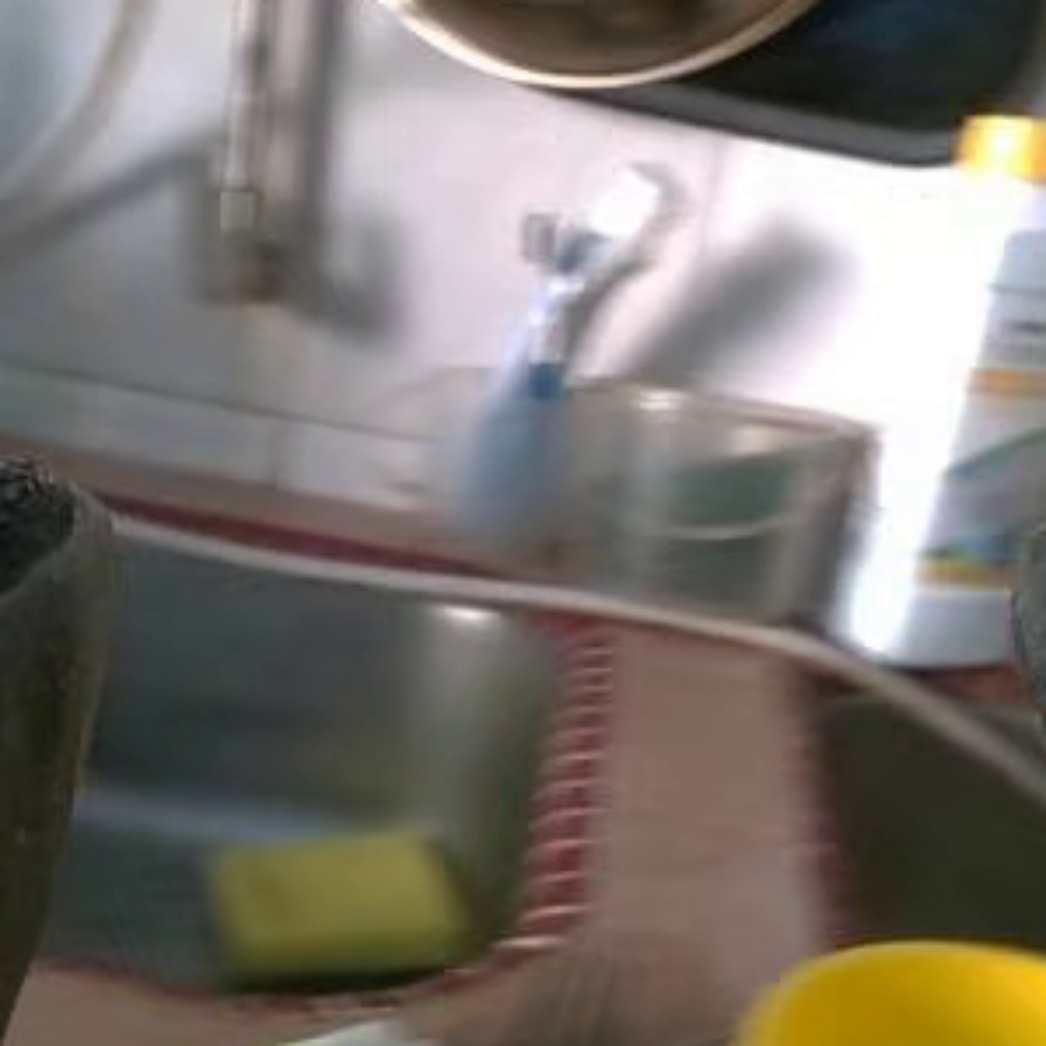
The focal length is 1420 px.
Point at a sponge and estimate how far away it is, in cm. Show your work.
Position in the image: (341, 907)
Edge pixels: (213, 915), (461, 898)
Size in pixels = √((461 - 213)² + (915 - 898)²) = 249 px
Physical size ≈ 10.5 cm
Depth = focal length · physical size / size in pixels = 1420 · 10.5 / 249 = 59.9 cm
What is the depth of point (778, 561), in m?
0.583
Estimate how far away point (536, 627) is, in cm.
59.8
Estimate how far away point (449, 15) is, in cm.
61.9
